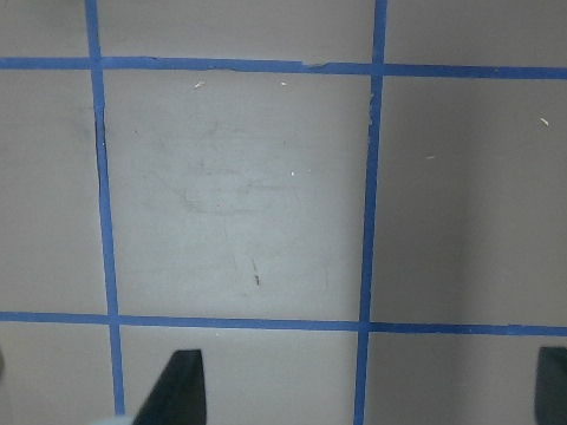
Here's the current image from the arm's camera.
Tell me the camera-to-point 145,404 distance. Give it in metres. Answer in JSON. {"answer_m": 0.118}
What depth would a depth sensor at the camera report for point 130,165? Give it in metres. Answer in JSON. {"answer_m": 0.508}
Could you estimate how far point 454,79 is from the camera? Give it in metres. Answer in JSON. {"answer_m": 0.464}
